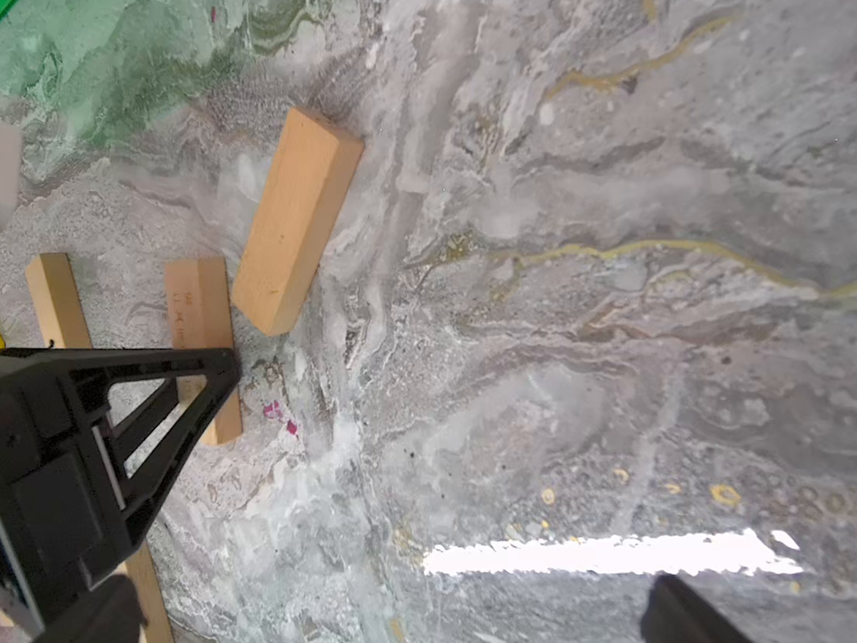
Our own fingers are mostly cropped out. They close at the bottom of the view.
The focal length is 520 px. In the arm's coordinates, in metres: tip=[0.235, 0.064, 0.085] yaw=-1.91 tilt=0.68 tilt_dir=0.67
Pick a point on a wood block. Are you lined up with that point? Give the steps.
Wood block: pixel (319, 152)
Going straight down, the gripper lands at: (532, 464)
Error right in the image ≈ -0.068 m
Error up in the image ≈ 0.088 m
Image right, in the arm's axes = (cos(yaw), sin(yaw)) = (cos(-1.91), sin(-1.91)) = (-0.333, -0.943)
Image up, in the arm's axes = (-sin(yaw), cos(yaw)) = (0.943, -0.333)
Move = error right × image right + error up × image up = -0.068 × (-0.333, -0.943) + 0.088 × (0.943, -0.333) = (0.106, 0.035) m
Goal = tip + move = (0.235, 0.064) + (0.106, 0.035) = (0.341, 0.099) m
Distance to move = √(0.106² + 0.035²) = 0.112 m
Lined up (within 0.02 m)? 0.112 ≥ 0.02, so no
